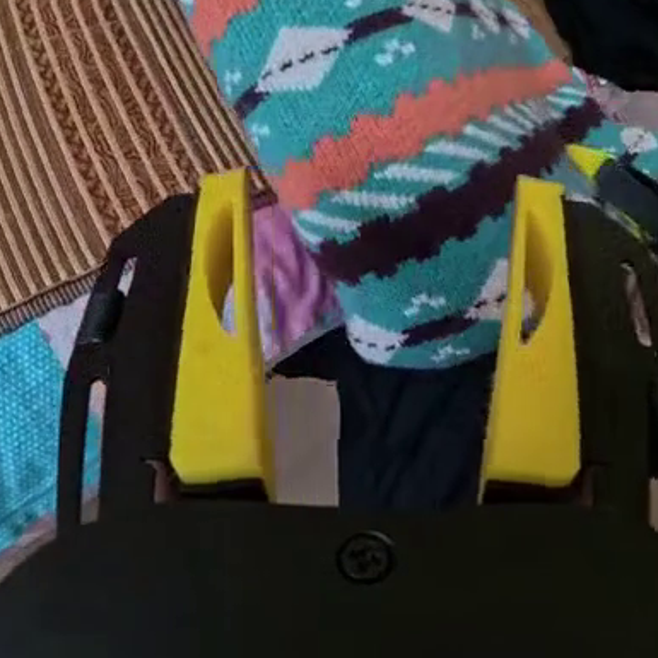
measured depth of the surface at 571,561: 2 in
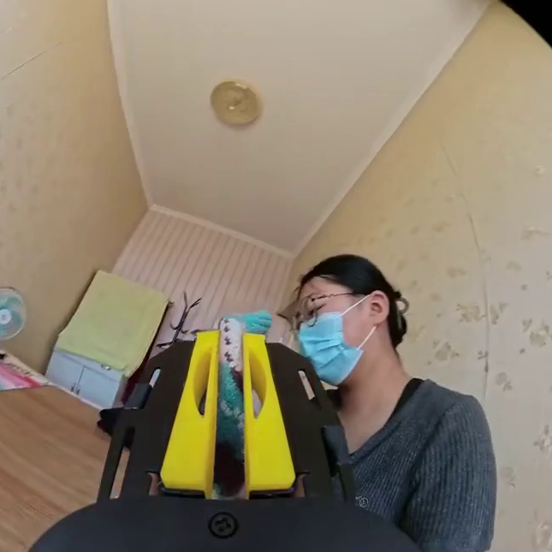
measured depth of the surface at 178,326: 132 in
